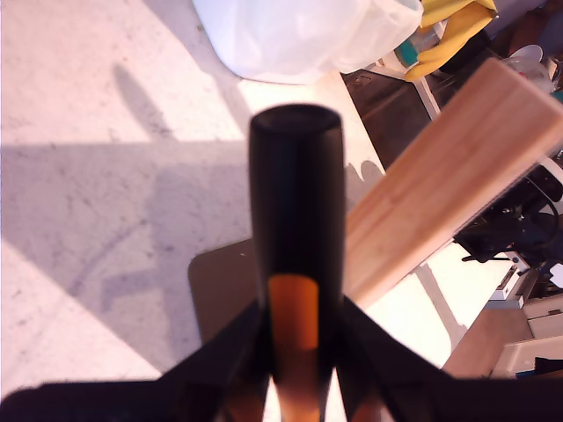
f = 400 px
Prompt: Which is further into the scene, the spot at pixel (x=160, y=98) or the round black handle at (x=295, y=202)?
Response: The spot at pixel (x=160, y=98)

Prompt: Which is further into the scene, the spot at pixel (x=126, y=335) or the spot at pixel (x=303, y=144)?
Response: The spot at pixel (x=126, y=335)

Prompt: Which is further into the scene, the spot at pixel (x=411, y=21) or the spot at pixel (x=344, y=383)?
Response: The spot at pixel (x=411, y=21)

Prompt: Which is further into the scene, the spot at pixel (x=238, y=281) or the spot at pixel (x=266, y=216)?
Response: The spot at pixel (x=238, y=281)

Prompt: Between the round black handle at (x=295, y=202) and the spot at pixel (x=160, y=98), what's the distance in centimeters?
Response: 28.8 cm

